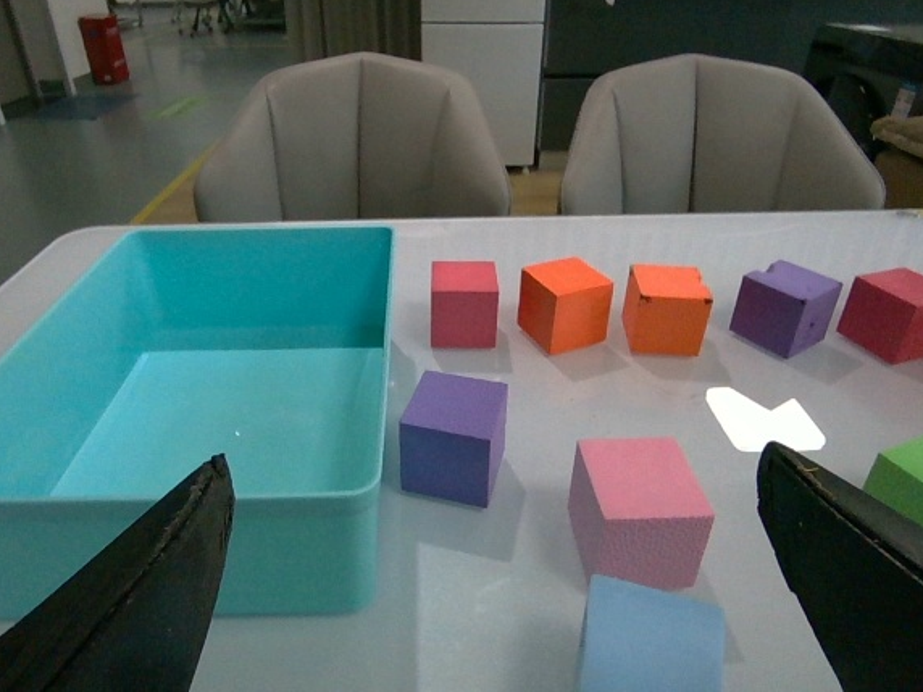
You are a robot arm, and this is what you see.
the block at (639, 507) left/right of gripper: right
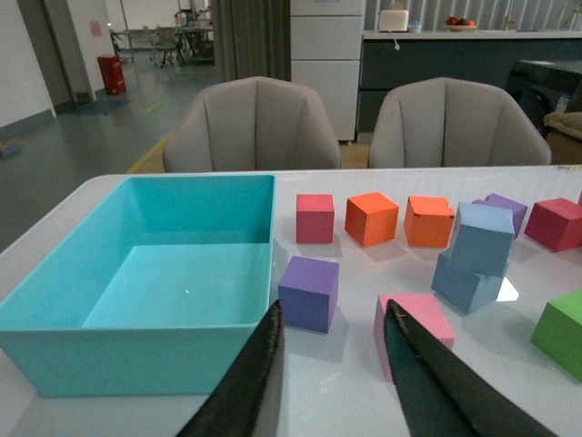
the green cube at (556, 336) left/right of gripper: right
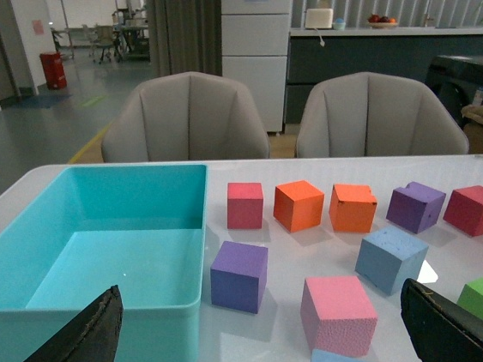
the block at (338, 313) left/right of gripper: right
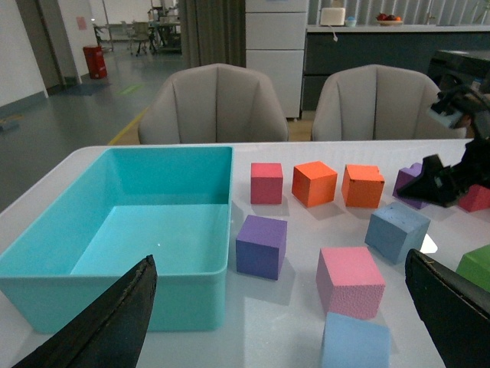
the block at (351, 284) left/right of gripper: right
